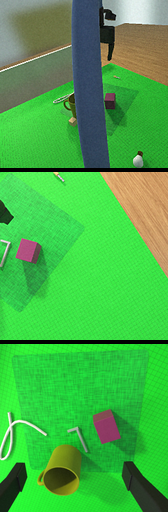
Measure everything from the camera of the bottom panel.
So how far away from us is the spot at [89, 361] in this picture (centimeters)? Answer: 34.1 cm
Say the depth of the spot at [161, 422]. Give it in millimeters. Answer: 391 mm
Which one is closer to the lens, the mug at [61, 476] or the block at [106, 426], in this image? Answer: the block
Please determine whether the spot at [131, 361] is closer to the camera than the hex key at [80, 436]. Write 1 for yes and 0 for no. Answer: 1
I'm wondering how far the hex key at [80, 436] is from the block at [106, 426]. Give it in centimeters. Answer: 9.3 cm
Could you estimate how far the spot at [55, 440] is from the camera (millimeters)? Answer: 422 mm
